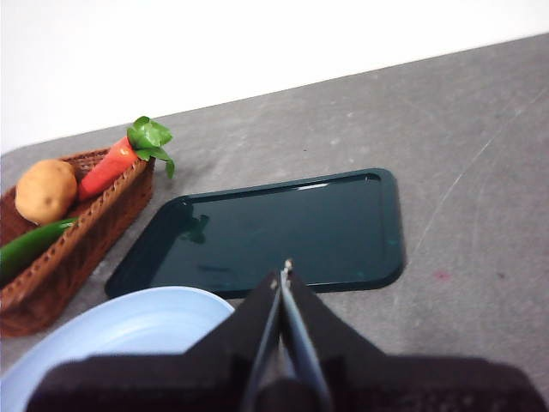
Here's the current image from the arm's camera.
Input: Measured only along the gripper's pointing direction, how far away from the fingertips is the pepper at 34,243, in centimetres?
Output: Approximately 26.0 cm.
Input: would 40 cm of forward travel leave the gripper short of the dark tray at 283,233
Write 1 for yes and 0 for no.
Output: 0
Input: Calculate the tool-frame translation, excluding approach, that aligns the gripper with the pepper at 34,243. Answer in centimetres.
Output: You'd move 26.5 cm left and 11.8 cm down.
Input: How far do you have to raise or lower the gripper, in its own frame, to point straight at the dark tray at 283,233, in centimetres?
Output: It's 8.3 cm down in the gripper's frame.
